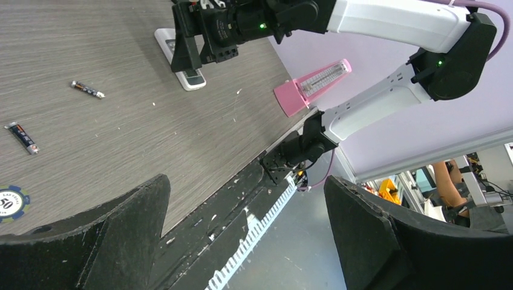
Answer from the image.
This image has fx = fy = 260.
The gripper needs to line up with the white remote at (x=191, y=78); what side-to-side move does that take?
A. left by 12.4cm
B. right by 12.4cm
A. left by 12.4cm

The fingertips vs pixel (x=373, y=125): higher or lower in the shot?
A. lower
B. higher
A. lower

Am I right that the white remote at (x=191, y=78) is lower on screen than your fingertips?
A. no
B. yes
A. no

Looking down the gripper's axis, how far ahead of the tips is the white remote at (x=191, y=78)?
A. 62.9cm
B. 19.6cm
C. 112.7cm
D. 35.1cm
D. 35.1cm

